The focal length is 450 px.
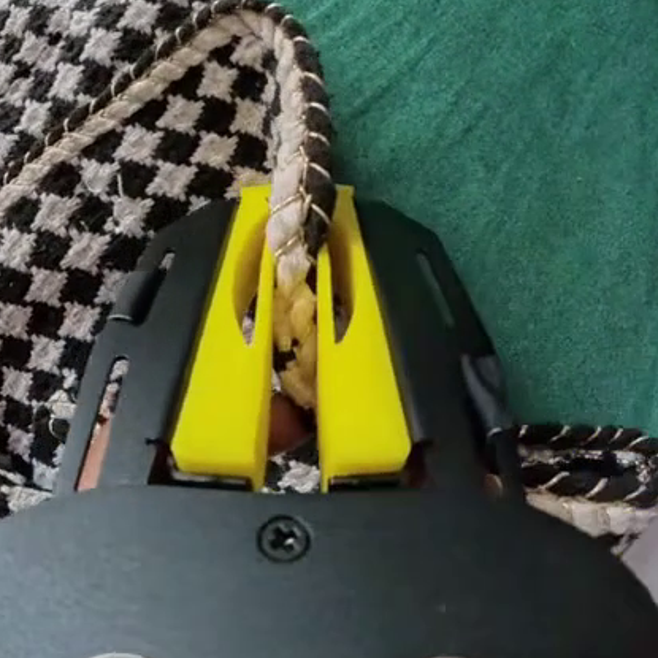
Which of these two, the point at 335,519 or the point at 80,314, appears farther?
the point at 80,314

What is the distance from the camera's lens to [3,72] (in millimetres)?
134

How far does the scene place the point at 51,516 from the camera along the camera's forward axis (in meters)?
0.054

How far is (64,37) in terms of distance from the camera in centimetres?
13.5

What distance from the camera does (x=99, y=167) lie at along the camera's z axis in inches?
5.47

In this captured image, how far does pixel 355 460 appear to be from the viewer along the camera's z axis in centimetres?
7.3

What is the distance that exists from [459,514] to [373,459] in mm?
18

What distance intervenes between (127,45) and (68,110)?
0.035 m

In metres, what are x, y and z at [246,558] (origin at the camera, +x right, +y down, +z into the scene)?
(-0.010, 0.030, 0.054)

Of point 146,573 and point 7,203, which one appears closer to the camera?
point 146,573

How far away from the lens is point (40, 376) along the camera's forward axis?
14.7 centimetres

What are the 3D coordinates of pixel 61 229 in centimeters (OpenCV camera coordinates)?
(-9.5, -3.1, 13.8)

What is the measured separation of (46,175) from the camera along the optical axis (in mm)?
135

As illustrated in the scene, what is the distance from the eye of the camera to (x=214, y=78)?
143 mm

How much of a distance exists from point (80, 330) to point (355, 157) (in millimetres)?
130

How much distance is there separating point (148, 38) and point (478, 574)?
189mm

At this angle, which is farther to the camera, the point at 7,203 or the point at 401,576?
the point at 7,203

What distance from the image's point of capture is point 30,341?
0.473 ft

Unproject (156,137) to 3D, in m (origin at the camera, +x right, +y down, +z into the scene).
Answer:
(-0.063, -0.067, 0.142)
